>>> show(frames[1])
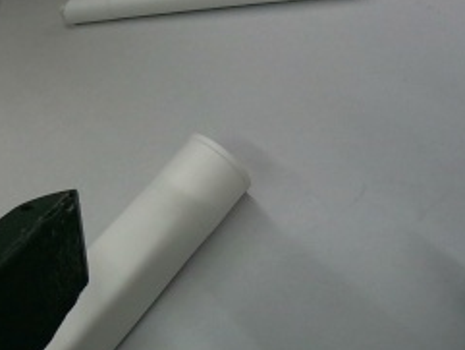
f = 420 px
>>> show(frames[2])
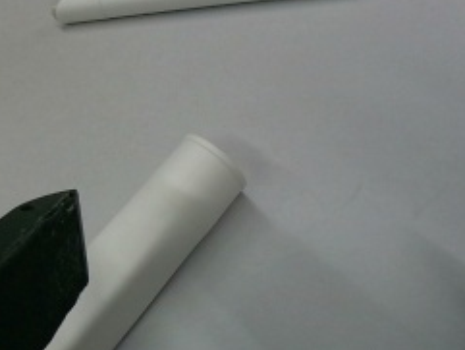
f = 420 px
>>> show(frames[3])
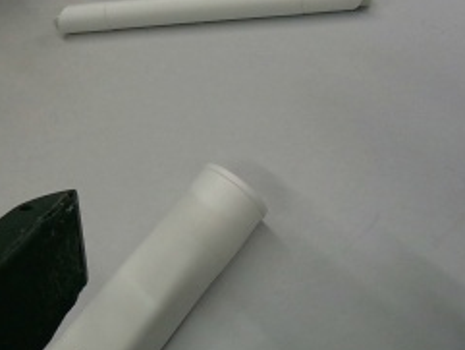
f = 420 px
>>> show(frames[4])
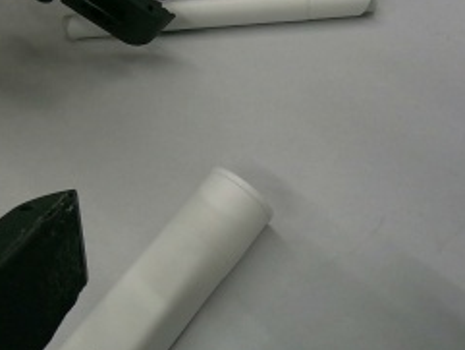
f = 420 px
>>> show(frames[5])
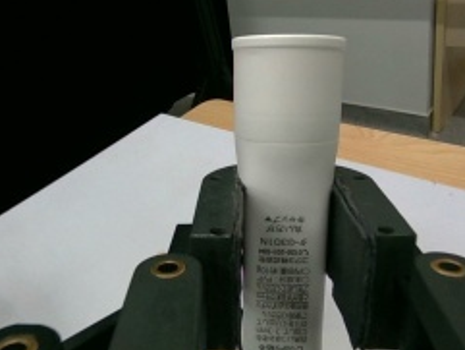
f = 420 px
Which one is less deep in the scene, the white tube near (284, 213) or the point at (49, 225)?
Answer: white tube near (284, 213)
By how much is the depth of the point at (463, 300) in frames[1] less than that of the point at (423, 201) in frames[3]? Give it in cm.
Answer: 2.4
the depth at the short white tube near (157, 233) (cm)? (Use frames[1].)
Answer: 11.7
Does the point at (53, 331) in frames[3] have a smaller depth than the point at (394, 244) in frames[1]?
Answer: Yes
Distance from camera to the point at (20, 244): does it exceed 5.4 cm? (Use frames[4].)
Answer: Yes
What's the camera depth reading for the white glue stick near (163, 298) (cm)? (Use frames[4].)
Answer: 11.5
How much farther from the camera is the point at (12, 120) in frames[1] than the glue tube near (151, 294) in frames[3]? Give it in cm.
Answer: 7.4
